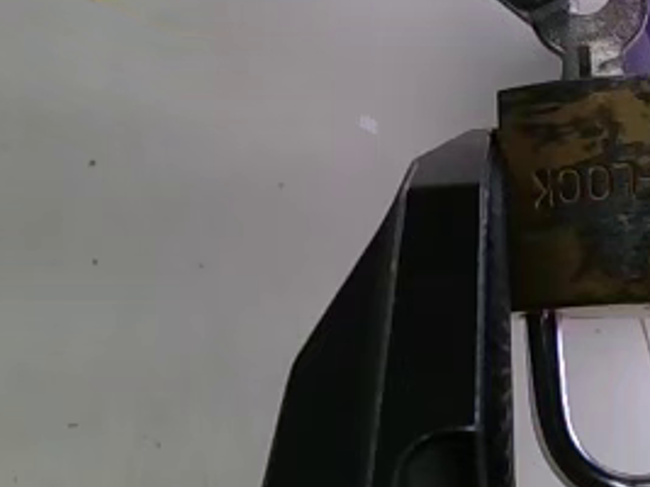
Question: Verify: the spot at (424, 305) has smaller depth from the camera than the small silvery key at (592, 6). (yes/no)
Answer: Yes.

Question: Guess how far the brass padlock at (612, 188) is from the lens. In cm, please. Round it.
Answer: 9 centimetres.

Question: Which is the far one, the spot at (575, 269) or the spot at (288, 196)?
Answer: The spot at (288, 196).

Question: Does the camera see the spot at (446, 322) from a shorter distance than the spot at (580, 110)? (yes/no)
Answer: Yes.

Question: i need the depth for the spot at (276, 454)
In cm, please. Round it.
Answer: 7 centimetres.

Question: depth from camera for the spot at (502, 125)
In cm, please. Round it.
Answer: 10 centimetres.

